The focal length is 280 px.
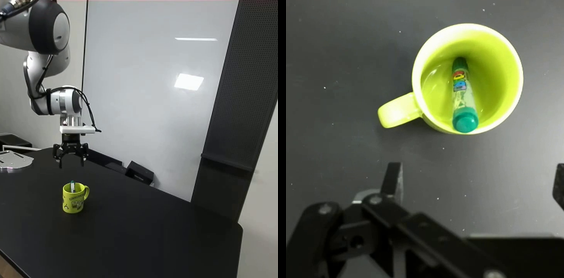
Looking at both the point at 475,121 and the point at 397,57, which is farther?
the point at 397,57

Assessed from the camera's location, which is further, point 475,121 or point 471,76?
point 471,76

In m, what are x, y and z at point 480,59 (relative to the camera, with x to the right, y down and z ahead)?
(0.052, -0.075, 0.268)

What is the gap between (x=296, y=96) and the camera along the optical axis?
31.0 cm

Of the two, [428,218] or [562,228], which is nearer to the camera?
[428,218]

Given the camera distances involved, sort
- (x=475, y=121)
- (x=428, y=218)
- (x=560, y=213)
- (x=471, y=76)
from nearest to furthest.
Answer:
(x=428, y=218)
(x=475, y=121)
(x=471, y=76)
(x=560, y=213)

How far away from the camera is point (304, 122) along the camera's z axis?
0.311m

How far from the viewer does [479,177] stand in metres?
0.318

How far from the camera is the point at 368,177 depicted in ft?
1.028

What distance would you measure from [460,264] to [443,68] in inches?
10.19

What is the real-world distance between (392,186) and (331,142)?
20.5 centimetres

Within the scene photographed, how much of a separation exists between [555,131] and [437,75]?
14.7cm

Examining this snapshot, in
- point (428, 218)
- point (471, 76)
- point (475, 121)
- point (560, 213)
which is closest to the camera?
point (428, 218)

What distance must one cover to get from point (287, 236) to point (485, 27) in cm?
29.2

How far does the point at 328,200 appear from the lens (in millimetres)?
313

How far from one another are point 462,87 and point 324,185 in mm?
187

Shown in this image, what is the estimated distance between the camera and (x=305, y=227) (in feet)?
0.320

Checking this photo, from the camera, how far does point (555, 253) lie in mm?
88

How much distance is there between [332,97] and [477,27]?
0.175m

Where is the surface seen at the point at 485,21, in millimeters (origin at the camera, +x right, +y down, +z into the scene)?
(67, -130, 315)

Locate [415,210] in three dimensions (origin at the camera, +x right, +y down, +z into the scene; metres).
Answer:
(-0.011, 0.080, 0.316)

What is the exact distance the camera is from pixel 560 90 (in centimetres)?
31.9

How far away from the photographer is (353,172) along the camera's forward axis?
12.32 inches
